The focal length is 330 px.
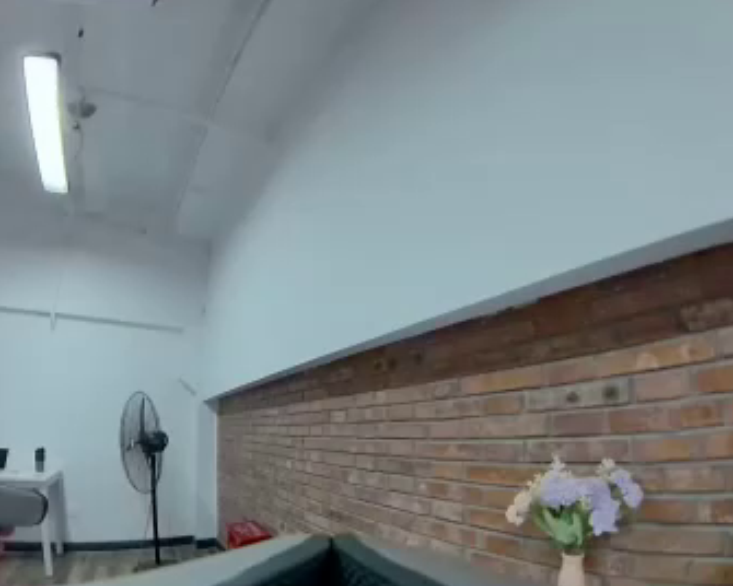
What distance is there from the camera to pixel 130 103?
6.141 feet

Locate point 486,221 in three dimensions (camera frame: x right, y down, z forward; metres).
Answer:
(0.280, -0.171, 0.777)

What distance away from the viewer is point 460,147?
894mm

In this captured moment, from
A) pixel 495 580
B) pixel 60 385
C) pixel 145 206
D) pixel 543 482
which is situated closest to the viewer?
pixel 495 580

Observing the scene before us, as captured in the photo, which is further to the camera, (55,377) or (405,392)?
(55,377)

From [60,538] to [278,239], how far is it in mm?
3147

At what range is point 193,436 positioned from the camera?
8.785 ft

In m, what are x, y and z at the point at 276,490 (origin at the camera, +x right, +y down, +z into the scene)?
(-0.497, 1.099, 1.581)

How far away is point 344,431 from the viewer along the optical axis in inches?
48.98

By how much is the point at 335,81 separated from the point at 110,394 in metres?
2.99

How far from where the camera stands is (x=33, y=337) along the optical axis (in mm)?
2129

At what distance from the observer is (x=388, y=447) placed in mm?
1038

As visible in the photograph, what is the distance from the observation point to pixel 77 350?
233.0cm

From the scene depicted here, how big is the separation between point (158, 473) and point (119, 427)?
77.9 cm

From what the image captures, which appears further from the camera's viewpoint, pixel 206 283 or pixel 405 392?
pixel 206 283

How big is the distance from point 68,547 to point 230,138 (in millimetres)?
3686

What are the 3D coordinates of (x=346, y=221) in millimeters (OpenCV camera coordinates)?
(-73, -272, 1281)

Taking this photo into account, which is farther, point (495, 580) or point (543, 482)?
point (543, 482)

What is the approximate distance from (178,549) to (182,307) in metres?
2.40

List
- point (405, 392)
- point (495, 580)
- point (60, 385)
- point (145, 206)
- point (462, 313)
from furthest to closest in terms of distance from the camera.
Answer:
1. point (145, 206)
2. point (60, 385)
3. point (405, 392)
4. point (462, 313)
5. point (495, 580)

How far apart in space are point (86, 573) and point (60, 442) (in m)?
1.15

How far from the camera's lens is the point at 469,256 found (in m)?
0.80

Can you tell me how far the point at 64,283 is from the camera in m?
2.46
